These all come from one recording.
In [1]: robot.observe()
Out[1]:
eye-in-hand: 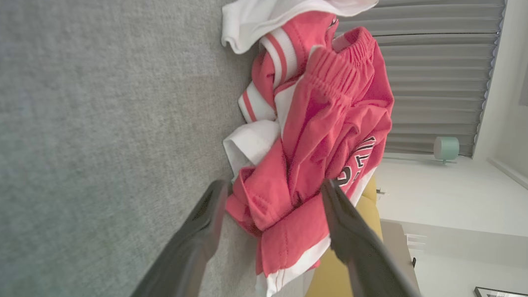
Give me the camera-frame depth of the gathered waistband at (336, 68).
12.4 centimeters
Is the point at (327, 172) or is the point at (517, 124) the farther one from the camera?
the point at (517, 124)
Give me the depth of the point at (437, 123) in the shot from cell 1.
315.6 centimeters
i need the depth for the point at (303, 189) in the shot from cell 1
16.4 centimeters
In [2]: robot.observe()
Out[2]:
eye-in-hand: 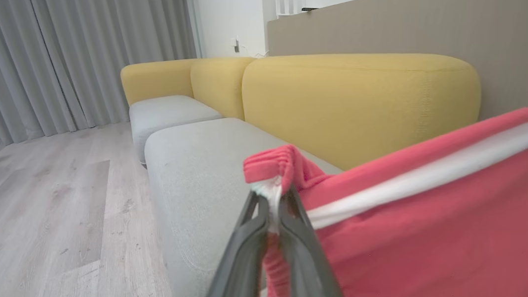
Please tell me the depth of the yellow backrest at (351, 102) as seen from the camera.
75.7 centimeters
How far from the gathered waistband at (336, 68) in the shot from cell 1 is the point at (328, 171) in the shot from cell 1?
7.1 centimeters
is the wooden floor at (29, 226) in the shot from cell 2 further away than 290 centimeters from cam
no
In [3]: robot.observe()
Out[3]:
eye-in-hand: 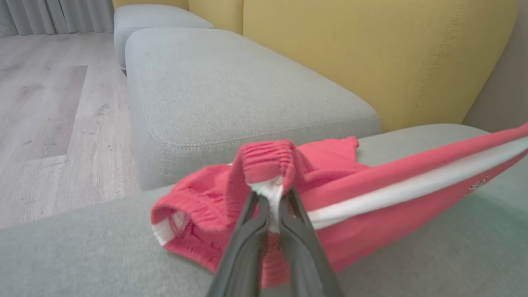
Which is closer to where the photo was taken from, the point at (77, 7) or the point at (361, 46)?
the point at (361, 46)
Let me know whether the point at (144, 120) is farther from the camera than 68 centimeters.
no
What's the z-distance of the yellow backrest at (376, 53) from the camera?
65.5 centimeters
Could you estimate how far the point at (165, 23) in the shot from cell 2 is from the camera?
301.9 centimeters
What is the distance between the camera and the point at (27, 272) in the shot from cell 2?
88.9 centimeters
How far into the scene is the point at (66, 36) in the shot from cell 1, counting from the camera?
7.6 centimeters
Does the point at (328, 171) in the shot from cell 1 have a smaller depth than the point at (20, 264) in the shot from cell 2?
yes
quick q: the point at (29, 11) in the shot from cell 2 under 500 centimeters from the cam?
yes
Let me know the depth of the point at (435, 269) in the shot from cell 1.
163.4 centimeters
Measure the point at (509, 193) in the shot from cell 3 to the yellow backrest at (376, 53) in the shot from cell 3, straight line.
48.3 centimeters
